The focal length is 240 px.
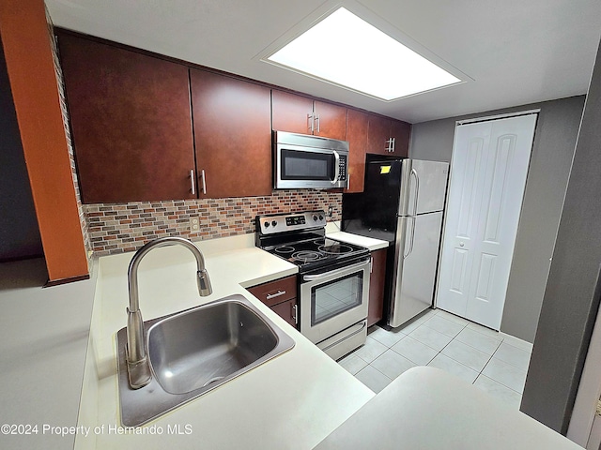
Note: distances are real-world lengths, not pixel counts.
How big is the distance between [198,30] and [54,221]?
110 centimetres

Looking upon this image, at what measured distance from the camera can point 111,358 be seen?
82 cm

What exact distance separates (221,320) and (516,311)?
281cm

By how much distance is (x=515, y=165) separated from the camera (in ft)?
7.59

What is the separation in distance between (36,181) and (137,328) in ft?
2.61

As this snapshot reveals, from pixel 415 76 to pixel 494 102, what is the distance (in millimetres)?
955

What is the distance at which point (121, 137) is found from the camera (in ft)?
4.39

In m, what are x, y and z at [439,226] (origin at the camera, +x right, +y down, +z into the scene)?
(1.60, 0.02, 2.77)

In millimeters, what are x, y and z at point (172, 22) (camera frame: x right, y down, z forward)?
(-589, -930, 1108)

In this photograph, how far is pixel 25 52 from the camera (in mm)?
924

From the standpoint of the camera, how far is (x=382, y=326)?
258 centimetres

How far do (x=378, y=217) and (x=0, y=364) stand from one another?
248 cm

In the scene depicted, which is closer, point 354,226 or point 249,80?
point 249,80

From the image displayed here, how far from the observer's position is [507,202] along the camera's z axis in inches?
93.6

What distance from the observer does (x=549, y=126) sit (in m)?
2.10

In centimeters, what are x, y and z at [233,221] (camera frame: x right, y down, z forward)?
(-56, -3, 200)

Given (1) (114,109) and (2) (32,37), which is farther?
(1) (114,109)

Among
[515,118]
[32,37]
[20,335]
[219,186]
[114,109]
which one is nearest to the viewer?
[20,335]

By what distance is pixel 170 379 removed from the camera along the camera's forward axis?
3.35 ft

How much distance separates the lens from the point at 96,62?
4.03 ft

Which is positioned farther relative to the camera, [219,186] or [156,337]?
[219,186]

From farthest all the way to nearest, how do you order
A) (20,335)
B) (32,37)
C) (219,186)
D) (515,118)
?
(515,118)
(219,186)
(32,37)
(20,335)

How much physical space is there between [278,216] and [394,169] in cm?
120
